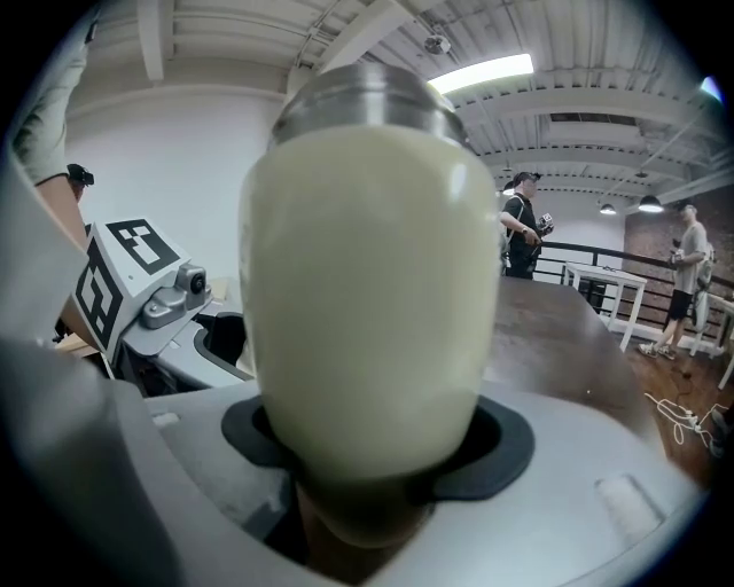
Q1. Compare the depth of the spot at (493, 156) and the spot at (225, 184). Which is farther? Answer in a sentence.
A1. The spot at (493, 156) is further.

Q2. The spot at (232, 159) — depth? Report lengths in centimetres. Answer in a sentence.
A2. That's 105.6cm.

Q3. What is the distance between the camera and the spot at (219, 248)? Report lengths in centimetres. Tell me briefly.
A3. 119.0cm or so.

Q4. the depth at the spot at (220, 212)? Report lengths in centimetres. Answer in a sentence.
A4. It's 113.0cm away.

Q5. Determine the distance from the spot at (219, 248) to the spot at (229, 190). Report lengths in centimetres. Tell me briefly.
A5. Roughly 51.2cm.

